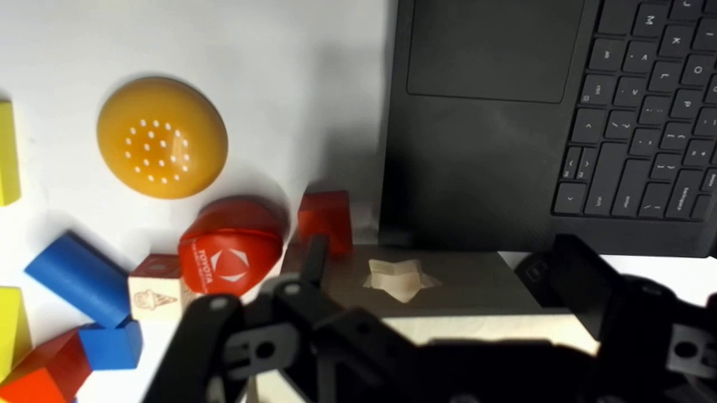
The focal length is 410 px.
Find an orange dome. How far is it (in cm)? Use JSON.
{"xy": [162, 137], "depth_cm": 22.1}
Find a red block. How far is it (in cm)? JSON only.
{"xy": [325, 212], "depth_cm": 23.0}
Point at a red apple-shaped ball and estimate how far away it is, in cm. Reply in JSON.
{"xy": [229, 252], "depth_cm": 21.8}
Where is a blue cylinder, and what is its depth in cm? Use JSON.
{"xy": [79, 280], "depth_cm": 24.2}
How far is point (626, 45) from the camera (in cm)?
22.7
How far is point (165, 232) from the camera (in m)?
0.260
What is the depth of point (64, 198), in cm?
24.9
